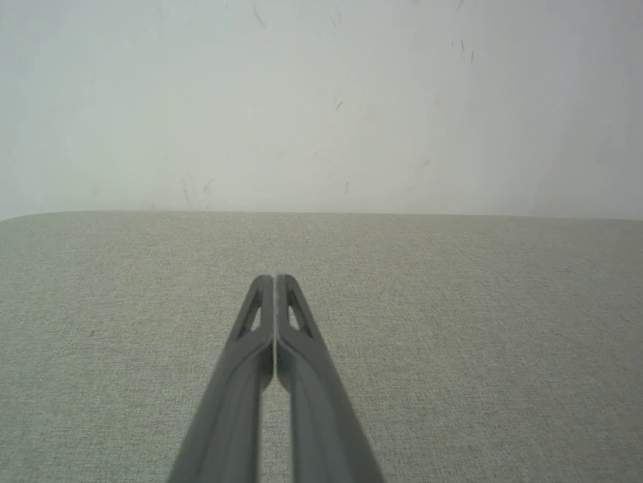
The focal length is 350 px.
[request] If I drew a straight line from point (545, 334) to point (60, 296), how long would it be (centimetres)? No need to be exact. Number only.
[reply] 40
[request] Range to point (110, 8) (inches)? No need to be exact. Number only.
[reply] 16
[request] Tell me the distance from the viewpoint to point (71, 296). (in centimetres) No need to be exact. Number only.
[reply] 28
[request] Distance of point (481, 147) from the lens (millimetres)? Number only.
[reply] 585
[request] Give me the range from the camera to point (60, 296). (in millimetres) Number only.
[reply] 279
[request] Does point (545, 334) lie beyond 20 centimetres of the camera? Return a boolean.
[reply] True
